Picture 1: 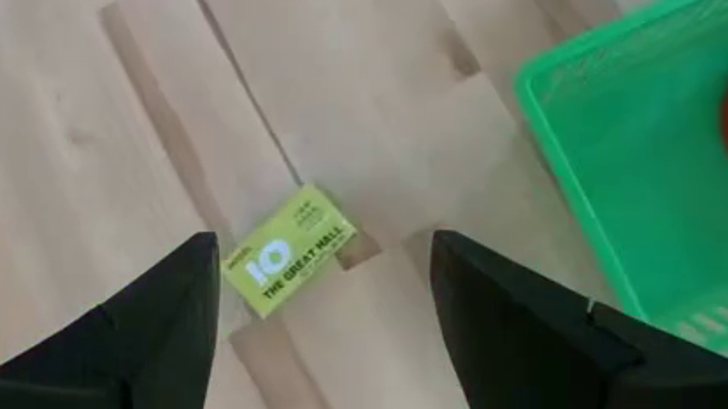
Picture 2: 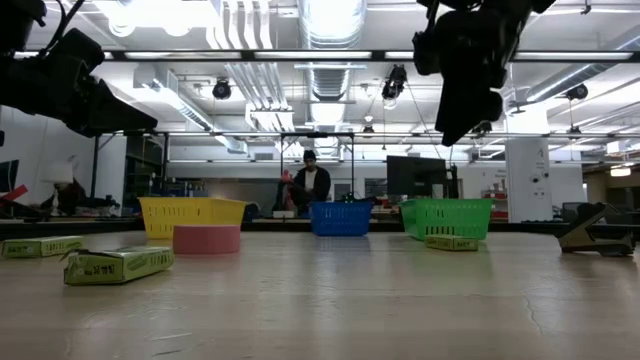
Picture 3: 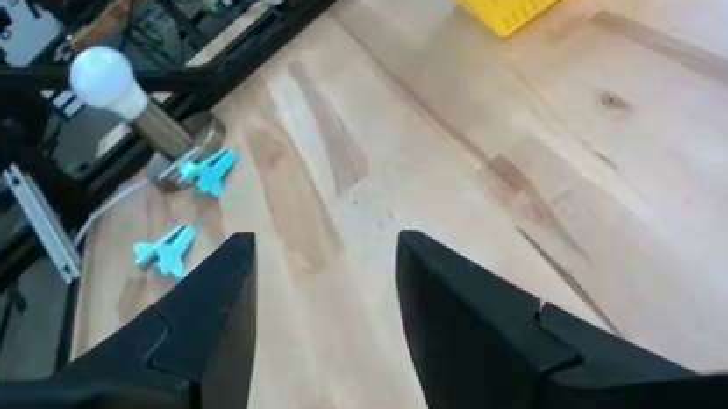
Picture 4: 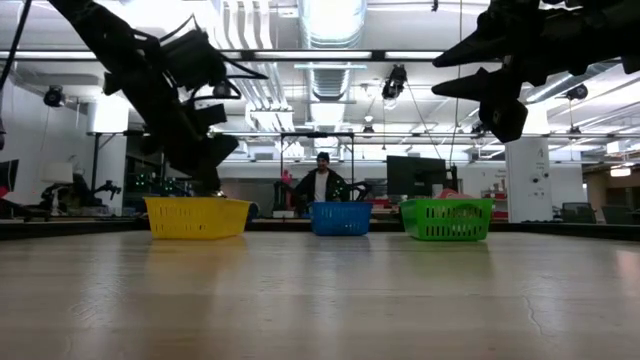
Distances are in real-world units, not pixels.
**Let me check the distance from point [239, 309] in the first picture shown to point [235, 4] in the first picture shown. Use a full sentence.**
A string stretched from point [239, 309] in the first picture shown to point [235, 4] in the first picture shown would measure 0.130 meters.

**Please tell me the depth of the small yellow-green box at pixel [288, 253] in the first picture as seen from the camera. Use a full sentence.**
The small yellow-green box at pixel [288, 253] in the first picture sits 0.224 meters from the camera.

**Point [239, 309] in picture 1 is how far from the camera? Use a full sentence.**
Point [239, 309] in picture 1 has a depth from the camera of 0.236 meters.

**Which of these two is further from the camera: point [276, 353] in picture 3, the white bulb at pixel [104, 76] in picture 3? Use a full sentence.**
Of point [276, 353] in picture 3 and the white bulb at pixel [104, 76] in picture 3, the one farther from the camera is the white bulb at pixel [104, 76] in picture 3.

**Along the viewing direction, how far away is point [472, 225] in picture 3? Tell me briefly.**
The scene depth at point [472, 225] in picture 3 is 0.330 meters.

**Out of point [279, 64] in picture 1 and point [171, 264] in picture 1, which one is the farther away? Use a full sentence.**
Comparing point [279, 64] in picture 1 with point [171, 264] in picture 1, the object at greater depth is point [279, 64] in picture 1.

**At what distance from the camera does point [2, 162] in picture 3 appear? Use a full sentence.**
From the lens, point [2, 162] in picture 3 is about 0.584 meters away.

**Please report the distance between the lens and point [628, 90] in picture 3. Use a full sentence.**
The distance between the lens and point [628, 90] in picture 3 is 0.326 meters.

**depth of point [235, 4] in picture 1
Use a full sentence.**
From the lens, point [235, 4] in picture 1 is about 0.237 meters away.

